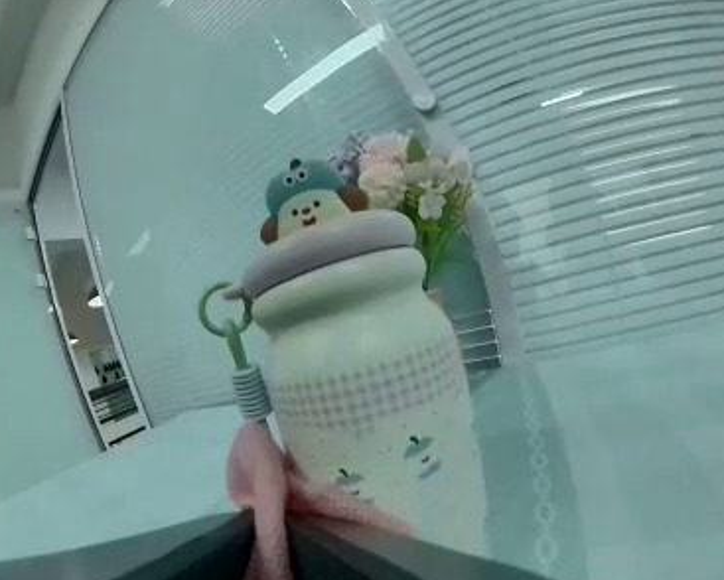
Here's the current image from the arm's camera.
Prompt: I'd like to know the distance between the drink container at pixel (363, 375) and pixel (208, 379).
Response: Roughly 28.4 inches.

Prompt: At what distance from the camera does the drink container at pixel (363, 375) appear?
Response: Roughly 3.1 inches.

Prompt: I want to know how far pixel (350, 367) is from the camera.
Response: Roughly 3.1 inches.

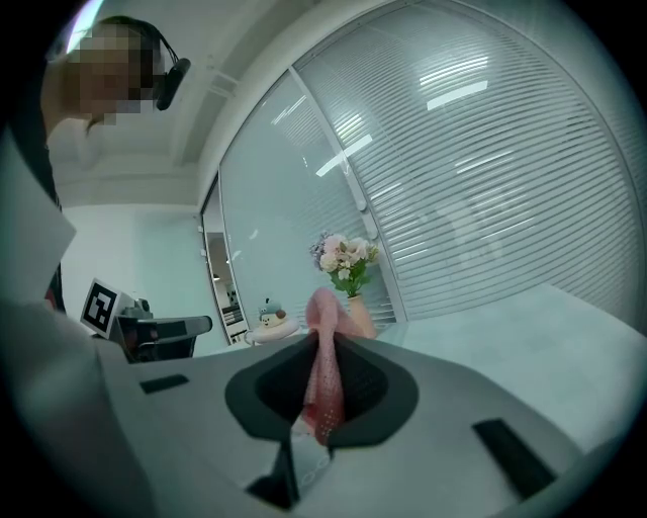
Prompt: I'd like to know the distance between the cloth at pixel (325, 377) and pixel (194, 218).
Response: Roughly 98.6 inches.

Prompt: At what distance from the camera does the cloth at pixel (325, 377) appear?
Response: Roughly 3.4 inches.

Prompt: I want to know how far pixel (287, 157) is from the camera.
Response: Roughly 26.1 inches.

